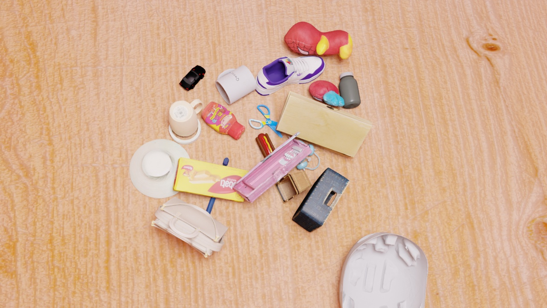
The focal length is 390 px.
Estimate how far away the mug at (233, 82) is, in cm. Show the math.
Opposite edges: (219, 92), (251, 73)
Physical span: about 11.6 cm
Span in the image = sqrt((251 - 219)^2 + (92 - 73)^2) = 37 px
Distance = focal length * physical span / span in the image = 390 * 11.6 / 37 = 122.3 cm
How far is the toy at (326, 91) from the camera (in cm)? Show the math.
Opposite edges: (309, 86), (344, 102)
Physical span: about 12.0 cm
Span in the image = sqrt((344 - 309)^2 + (102 - 86)^2) = 38 px
Distance = focal length * physical span / span in the image = 390 * 12.0 / 38 = 123.2 cm
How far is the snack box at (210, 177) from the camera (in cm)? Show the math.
Opposite edges: (173, 186), (243, 198)
Physical span: about 20.2 cm
Span in the image = sqrt((243 - 173)^2 + (198 - 186)^2) = 71 px
Distance = focal length * physical span / span in the image = 390 * 20.2 / 71 = 111.0 cm
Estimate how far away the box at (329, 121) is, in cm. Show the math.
Opposite edges: (282, 108), (364, 139)
Physical span: about 26.1 cm
Span in the image = sqrt((364 - 282)^2 + (139 - 108)^2) = 88 px
Distance = focal length * physical span / span in the image = 390 * 26.1 / 88 = 115.7 cm
